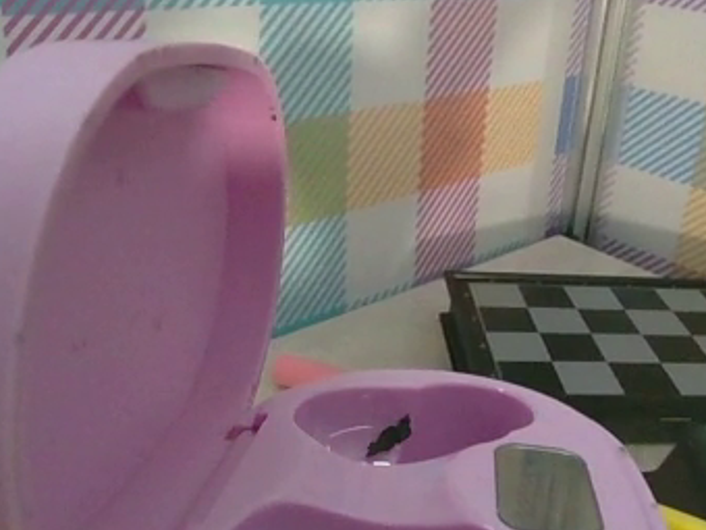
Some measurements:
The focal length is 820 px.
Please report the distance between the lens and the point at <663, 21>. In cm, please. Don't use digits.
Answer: eighty-one centimetres
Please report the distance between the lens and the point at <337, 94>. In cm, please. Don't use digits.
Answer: sixty-five centimetres
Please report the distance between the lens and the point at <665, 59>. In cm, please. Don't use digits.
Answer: eighty-two centimetres
